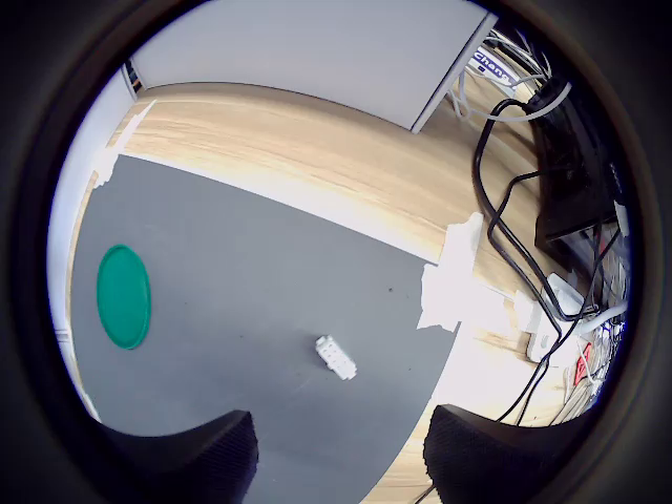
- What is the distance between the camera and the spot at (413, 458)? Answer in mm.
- I'd estimate 173 mm.
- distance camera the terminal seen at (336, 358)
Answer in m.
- Estimated at 0.164 m.
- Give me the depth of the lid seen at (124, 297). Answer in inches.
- Estimated at 6.6 in.
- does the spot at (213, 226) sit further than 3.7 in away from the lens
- Yep
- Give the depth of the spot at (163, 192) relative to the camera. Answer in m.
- The depth is 0.186 m.
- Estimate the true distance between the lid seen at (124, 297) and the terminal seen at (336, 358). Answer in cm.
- Looks like 17.4 cm.
